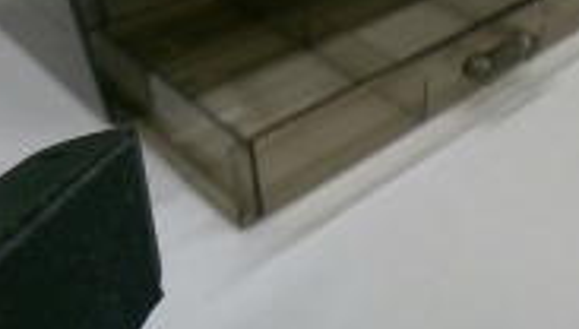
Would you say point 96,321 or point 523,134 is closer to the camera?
point 96,321

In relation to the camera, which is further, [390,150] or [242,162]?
[390,150]

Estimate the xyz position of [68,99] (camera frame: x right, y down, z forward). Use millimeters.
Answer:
(-81, -24, 284)

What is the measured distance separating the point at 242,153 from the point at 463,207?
0.071m

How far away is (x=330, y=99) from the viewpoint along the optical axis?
0.210 m

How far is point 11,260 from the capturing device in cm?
6.9

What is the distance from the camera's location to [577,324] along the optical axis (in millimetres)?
173

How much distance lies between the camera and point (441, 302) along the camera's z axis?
185 millimetres

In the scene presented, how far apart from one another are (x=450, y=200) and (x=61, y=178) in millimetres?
156

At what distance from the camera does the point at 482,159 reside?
0.761 ft

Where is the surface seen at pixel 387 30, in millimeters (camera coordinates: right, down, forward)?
(43, -58, 298)

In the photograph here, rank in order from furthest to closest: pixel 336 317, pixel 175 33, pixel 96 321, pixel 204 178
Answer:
pixel 175 33
pixel 204 178
pixel 336 317
pixel 96 321

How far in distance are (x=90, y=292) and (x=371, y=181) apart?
155mm

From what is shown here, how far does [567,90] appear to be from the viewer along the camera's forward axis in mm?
259

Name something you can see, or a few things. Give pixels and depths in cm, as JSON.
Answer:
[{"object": "small metal knob", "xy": [498, 52], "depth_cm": 25.2}]

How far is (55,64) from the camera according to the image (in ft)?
0.937

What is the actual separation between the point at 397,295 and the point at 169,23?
0.129m

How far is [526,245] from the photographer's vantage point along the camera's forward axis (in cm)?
19.8
